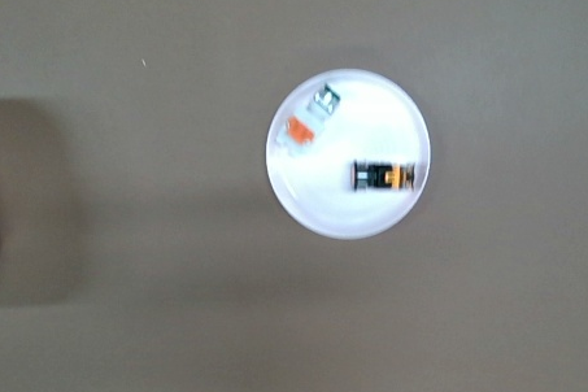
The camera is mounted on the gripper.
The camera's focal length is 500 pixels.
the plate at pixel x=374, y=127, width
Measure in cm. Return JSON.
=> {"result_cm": 18.4}
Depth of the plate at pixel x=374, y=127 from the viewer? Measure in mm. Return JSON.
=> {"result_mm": 571}
